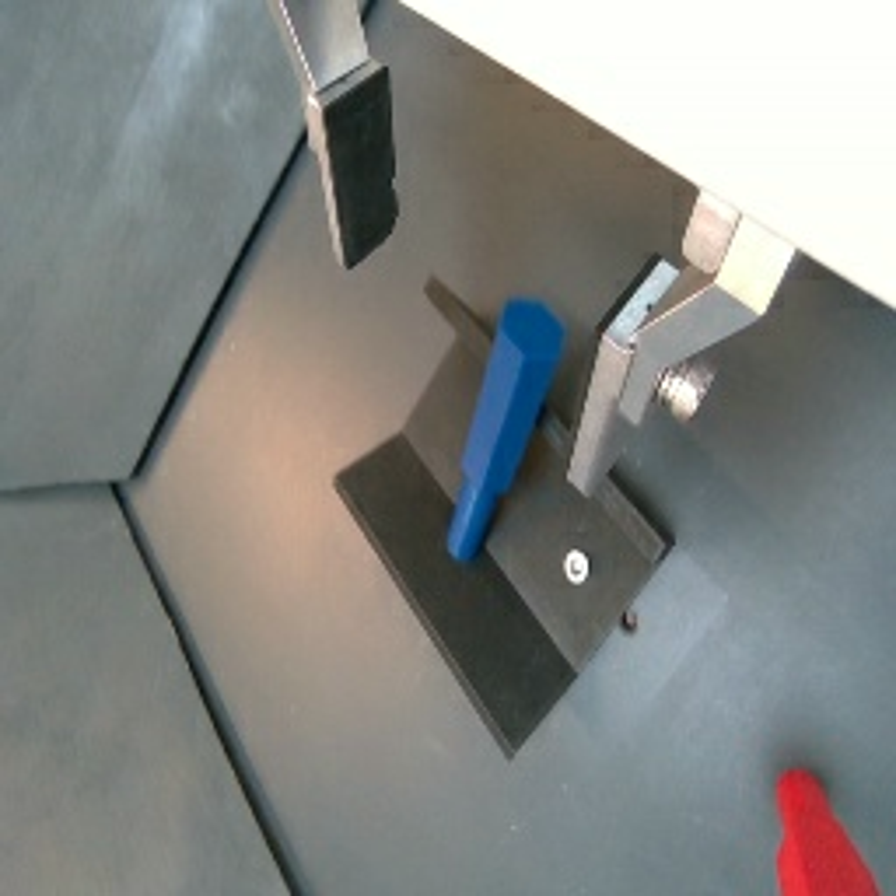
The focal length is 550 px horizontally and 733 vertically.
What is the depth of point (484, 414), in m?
0.19
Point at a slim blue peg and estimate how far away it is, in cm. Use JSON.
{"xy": [526, 348], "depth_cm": 16.7}
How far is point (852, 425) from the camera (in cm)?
19.8
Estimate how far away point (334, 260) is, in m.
0.31
